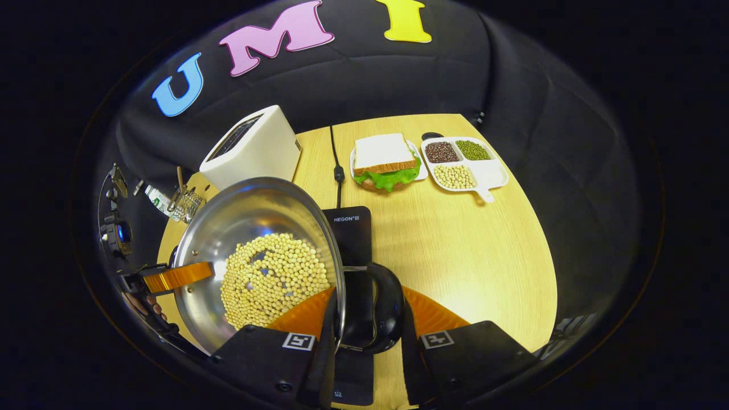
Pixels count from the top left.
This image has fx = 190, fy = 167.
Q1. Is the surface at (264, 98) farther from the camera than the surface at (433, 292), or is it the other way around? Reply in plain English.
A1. It's the surface at (264, 98).

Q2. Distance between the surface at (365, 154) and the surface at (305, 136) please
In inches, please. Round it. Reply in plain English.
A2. They're about 11 inches apart.

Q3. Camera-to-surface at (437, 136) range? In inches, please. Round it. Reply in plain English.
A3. 15 inches, roughly.

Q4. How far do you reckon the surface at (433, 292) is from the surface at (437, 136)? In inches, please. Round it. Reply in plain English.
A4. About 14 inches, straight-line.

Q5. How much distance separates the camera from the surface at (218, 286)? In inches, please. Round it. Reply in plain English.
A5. It's 7 inches away.

